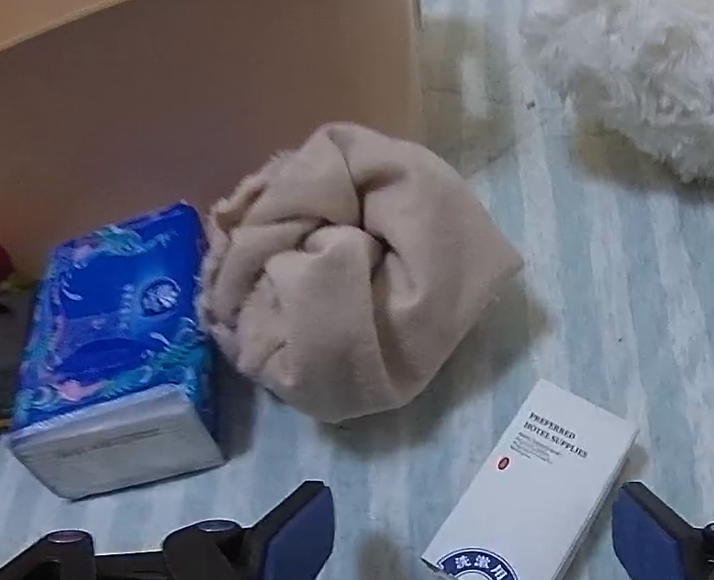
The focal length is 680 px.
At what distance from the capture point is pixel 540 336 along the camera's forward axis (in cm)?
21.5

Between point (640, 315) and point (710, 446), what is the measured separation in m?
0.053

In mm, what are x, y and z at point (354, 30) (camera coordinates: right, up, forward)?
(-3, 88, 223)

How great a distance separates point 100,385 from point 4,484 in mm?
75

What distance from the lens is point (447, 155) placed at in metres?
0.298

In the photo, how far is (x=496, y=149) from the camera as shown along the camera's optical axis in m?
0.294

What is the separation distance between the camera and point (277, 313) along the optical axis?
0.175 meters

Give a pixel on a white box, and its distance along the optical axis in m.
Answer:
(537, 519), 0.158 m

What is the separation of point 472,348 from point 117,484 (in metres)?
0.125

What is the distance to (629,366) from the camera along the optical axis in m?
0.198

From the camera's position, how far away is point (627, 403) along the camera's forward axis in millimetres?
189

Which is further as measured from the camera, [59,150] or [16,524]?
[59,150]

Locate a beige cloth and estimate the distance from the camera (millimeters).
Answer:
(359, 271), 171 millimeters

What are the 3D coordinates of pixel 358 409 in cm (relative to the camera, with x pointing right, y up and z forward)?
(0.0, -3.2, 18.5)

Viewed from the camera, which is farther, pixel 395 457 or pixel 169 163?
pixel 169 163

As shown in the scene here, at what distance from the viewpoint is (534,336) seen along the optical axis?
0.215 m

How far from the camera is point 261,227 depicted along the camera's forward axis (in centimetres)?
18.8

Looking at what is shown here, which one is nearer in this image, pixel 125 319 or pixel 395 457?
pixel 395 457

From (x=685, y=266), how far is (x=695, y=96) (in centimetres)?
6.0
